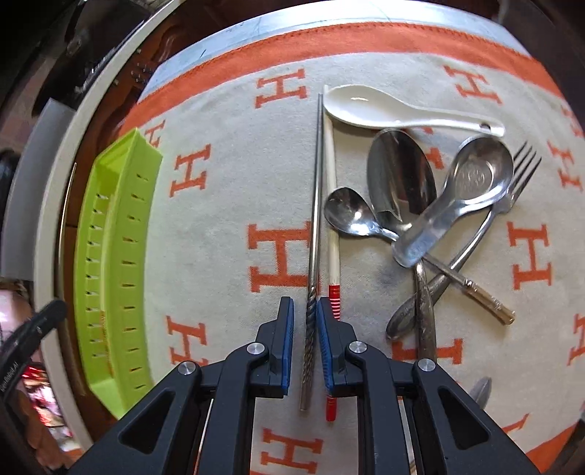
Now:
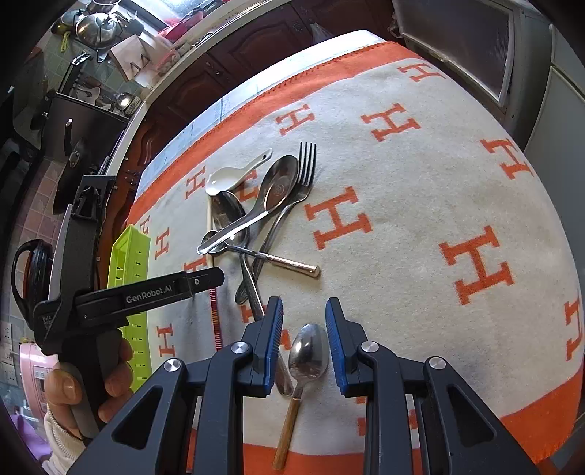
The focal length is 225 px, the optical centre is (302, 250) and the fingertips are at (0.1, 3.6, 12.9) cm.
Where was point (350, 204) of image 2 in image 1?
[543, 246]
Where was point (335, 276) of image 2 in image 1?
[519, 327]
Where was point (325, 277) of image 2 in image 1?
[511, 327]
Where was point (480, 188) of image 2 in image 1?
out of view
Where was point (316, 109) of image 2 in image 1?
[499, 93]
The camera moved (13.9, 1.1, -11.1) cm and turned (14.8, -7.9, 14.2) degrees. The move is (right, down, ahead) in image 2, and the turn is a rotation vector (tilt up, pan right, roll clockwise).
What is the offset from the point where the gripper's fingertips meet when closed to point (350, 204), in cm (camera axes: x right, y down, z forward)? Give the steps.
Match in image 1: (543, 246)
Lens distortion: too large to triangulate
Depth by eye ~ 17.5 cm
Right of the camera = (x - centre x) * depth / focal length = (350 - 302) * 17.5 / 225 = 3.7 cm
Down from the camera = (y - centre y) * depth / focal length = (204 - 250) * 17.5 / 225 = -3.6 cm
From the fingertips = (right, down, depth) - fingertips = (3.7, -3.6, 17.5) - (0.1, 3.6, 12.9) = (3.6, -7.2, 4.6) cm
Between the fingers? no
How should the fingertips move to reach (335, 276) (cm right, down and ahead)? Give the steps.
Match in image 1: (519, 327)
Lens distortion: too large to triangulate
Depth by eye ~ 16.5 cm
Right of the camera = (x - centre x) * depth / focal length = (335 - 302) * 16.5 / 225 = 2.4 cm
Down from the camera = (y - centre y) * depth / focal length = (276 - 250) * 16.5 / 225 = 1.9 cm
From the fingertips = (right, down, depth) - fingertips = (2.4, 1.9, 16.5) - (0.1, 3.6, 12.9) = (2.3, -1.7, 3.6) cm
Between the fingers? no
